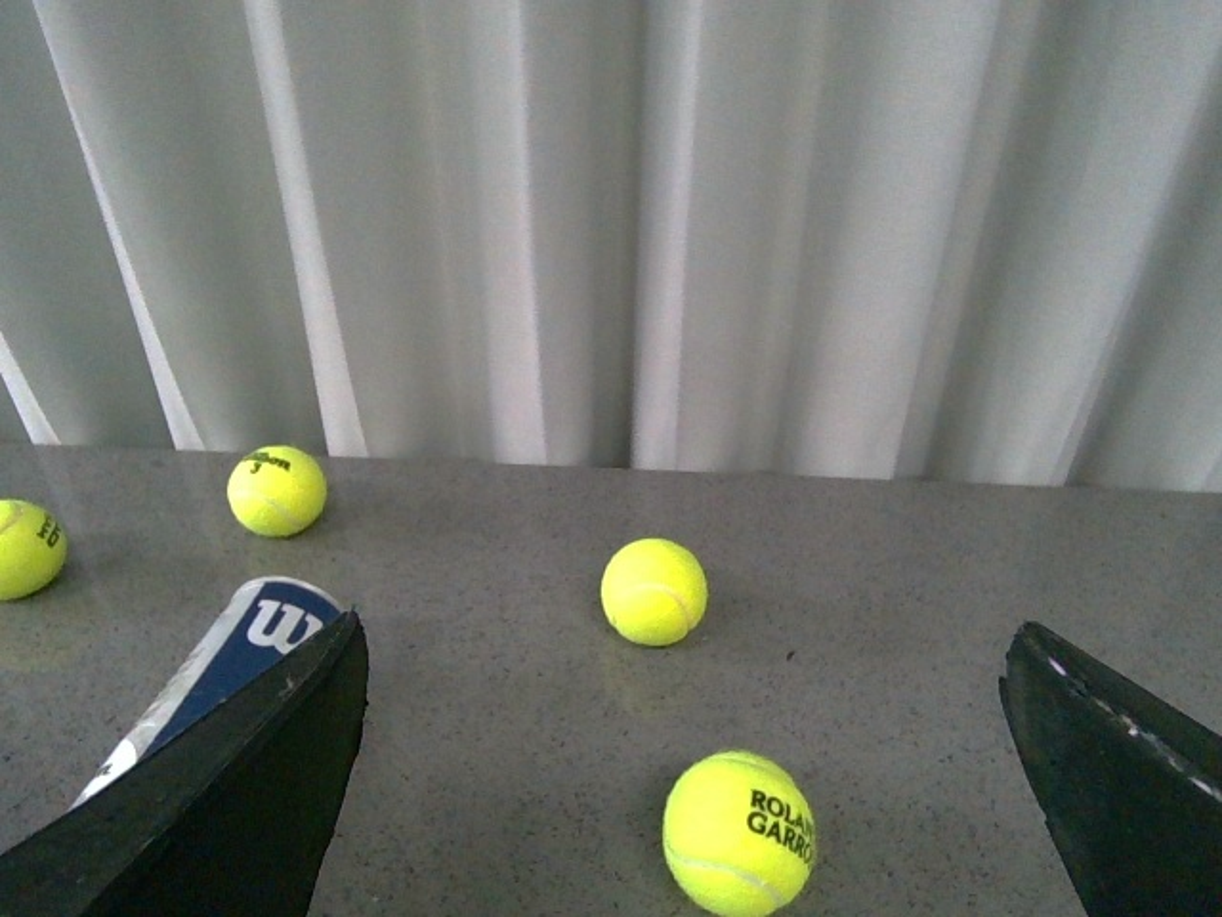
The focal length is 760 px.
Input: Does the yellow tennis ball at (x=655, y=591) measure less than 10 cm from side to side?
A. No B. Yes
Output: B
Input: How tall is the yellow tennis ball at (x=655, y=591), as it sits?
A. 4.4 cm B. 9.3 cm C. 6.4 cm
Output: C
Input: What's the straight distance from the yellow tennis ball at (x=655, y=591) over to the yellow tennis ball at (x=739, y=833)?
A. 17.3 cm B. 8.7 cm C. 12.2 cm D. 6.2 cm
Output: A
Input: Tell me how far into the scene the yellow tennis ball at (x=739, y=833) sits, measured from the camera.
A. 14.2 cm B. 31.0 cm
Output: B
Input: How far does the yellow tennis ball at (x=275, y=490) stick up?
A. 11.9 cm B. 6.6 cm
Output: B
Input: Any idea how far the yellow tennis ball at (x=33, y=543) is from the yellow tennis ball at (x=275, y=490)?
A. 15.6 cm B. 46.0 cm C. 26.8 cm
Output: A
